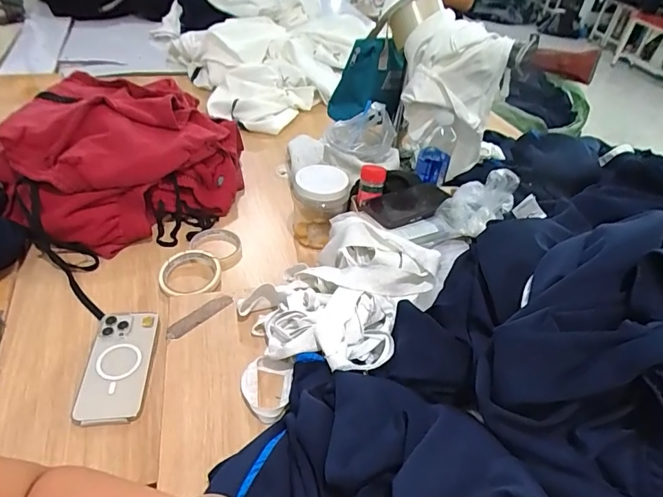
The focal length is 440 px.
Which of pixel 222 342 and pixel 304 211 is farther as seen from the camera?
pixel 304 211

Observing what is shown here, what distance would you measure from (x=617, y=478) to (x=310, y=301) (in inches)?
14.29

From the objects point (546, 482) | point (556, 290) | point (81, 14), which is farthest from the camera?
point (81, 14)

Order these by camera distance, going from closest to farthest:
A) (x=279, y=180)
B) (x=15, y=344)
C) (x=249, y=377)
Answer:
(x=249, y=377) < (x=15, y=344) < (x=279, y=180)

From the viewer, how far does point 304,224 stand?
0.846 meters

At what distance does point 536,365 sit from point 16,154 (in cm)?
79.9

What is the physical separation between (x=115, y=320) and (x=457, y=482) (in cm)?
48.8

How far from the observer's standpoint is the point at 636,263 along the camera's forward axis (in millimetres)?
402

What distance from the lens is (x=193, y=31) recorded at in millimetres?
1317

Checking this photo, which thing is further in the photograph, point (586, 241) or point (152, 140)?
point (152, 140)

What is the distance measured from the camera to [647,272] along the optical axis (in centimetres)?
40.3

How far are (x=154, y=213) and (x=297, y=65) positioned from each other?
681mm

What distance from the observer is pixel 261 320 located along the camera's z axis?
59.5cm

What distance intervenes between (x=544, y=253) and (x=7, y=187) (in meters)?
0.803

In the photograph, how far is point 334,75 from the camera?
133.3 cm

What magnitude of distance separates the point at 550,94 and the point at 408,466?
167.7 cm

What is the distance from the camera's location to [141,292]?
26.76 inches

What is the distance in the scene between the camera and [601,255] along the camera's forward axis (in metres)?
0.413

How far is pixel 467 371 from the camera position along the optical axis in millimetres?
479

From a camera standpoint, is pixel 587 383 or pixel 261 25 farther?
pixel 261 25

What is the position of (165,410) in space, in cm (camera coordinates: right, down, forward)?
(-18.9, 18.3, 50.2)

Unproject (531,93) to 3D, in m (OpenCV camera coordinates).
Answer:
(0.730, -0.568, 1.616)

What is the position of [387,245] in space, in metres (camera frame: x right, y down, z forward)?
(0.079, -0.004, 0.630)
